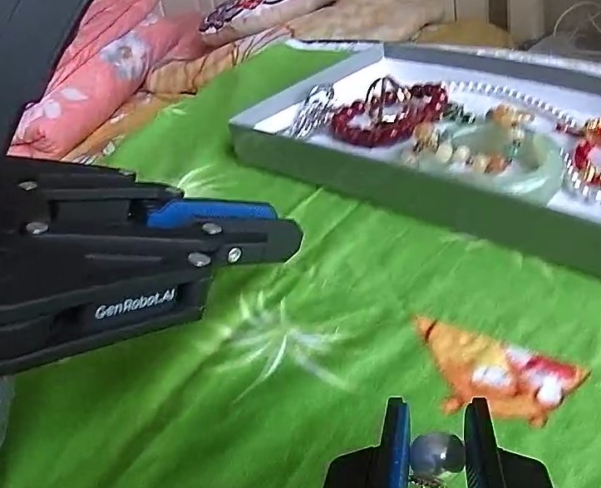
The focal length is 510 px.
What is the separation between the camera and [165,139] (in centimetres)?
43.4

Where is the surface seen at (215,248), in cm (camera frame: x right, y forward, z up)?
(-2.7, 16.3, -0.1)

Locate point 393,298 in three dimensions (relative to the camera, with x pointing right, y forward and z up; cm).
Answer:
(4.0, 21.6, -2.3)

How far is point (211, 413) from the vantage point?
193 millimetres

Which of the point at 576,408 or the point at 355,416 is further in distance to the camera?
the point at 355,416

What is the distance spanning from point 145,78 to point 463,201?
1152 millimetres

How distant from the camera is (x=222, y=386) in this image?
0.20 metres

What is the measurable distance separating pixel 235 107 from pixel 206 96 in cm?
6.8

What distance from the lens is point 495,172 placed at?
26.4 cm

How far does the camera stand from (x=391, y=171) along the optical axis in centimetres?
25.0

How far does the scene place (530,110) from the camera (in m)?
0.33

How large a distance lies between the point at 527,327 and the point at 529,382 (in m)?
0.03

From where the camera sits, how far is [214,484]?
0.17 metres

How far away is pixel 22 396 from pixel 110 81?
40.76 inches

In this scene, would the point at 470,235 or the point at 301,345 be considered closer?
the point at 301,345

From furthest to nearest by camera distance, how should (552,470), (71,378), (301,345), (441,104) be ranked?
(441,104)
(71,378)
(301,345)
(552,470)

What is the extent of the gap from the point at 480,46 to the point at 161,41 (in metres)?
0.79

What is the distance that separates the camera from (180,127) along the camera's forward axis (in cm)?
44.8

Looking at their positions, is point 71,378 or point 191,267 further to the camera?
point 71,378

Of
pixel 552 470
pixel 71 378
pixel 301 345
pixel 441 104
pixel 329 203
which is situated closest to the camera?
pixel 552 470

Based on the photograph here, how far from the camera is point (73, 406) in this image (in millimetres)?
217

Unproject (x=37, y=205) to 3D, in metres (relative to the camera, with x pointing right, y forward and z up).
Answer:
(-0.084, 0.147, 0.013)

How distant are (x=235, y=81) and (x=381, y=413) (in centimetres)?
41.6
